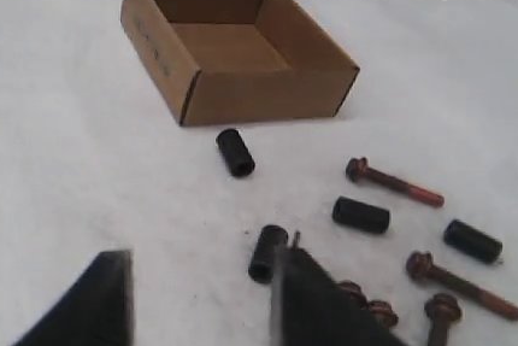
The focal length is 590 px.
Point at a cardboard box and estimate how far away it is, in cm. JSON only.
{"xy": [233, 53], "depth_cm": 53.3}
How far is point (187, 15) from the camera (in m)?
0.548
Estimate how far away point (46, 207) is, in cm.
34.1
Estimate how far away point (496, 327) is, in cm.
35.9
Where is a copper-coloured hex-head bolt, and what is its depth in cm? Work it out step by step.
Location: (384, 309)
Endpoints: (372, 301), (395, 324)
Span in the image = sqrt((395 - 372)^2 + (324 - 301)^2) = 33 px
Physical span ≈ 1.7 cm
Distance = focal length * physical span / span in the image = 590 * 1.7 / 33 = 30.4 cm
